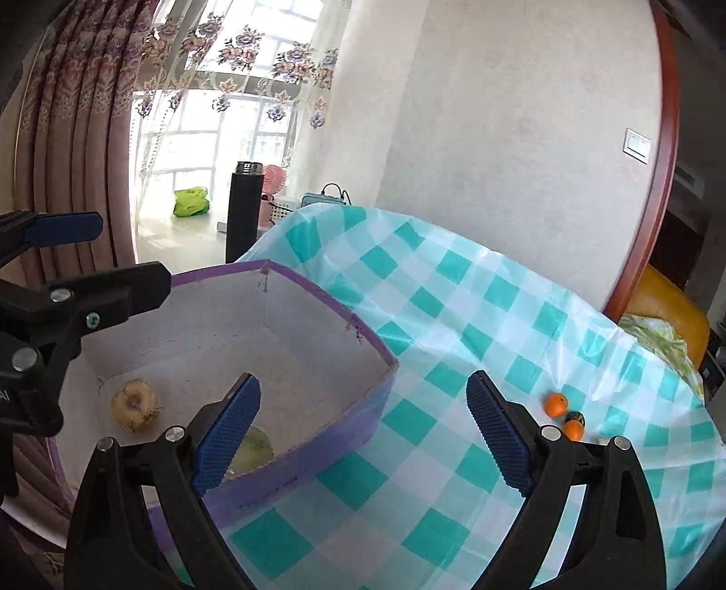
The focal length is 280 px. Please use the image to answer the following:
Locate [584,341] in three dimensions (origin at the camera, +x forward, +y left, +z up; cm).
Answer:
(40.5, -41.5, -7.5)

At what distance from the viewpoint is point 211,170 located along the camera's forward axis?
1.01m

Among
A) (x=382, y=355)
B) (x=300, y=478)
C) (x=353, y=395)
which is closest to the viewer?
(x=300, y=478)

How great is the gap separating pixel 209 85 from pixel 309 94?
40.6cm

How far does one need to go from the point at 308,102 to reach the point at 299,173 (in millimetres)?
312

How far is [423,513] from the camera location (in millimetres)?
225

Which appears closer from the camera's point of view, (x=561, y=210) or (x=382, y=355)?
(x=382, y=355)

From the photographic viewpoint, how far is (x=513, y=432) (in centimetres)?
7.2

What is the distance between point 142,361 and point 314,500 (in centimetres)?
28.7

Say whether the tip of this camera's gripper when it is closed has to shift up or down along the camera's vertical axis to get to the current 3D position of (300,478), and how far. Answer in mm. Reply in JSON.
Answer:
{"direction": "down", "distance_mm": 122}

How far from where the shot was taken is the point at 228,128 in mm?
957

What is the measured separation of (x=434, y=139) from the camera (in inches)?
35.65

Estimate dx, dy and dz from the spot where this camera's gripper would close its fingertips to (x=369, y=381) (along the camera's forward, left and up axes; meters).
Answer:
(0.164, -0.004, -0.050)

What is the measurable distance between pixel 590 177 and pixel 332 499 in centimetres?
97.0

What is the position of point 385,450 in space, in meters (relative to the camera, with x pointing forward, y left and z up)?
(0.292, -0.024, -0.173)

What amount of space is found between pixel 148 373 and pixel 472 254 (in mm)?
602

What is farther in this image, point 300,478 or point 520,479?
point 300,478

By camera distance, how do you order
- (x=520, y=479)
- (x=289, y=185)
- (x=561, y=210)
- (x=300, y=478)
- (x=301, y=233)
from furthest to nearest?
(x=289, y=185) > (x=561, y=210) > (x=301, y=233) > (x=300, y=478) > (x=520, y=479)

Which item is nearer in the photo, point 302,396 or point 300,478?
point 300,478

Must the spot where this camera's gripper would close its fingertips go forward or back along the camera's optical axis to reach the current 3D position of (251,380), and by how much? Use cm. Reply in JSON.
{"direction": "back", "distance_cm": 2.6}

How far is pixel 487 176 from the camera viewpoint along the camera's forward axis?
0.82 metres

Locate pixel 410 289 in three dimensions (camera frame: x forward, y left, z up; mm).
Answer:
(506, -83, 22)

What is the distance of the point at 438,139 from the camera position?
89.7cm

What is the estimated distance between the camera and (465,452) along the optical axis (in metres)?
0.30

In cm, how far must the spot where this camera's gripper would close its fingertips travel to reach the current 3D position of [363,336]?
16.8

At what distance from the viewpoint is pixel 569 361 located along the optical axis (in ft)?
1.35

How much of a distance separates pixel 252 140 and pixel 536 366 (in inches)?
53.34
